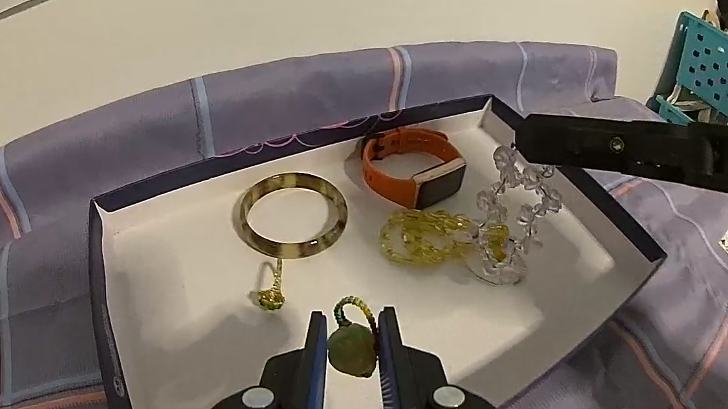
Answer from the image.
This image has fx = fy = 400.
Q1. Say which is more distant from the camera: the orange watch or the green bead pendant.
A1. Of the orange watch and the green bead pendant, the one sitting further away is the orange watch.

Q2. Not the length, the width: how wide is the orange watch?
A2. The breadth of the orange watch is about 64mm.

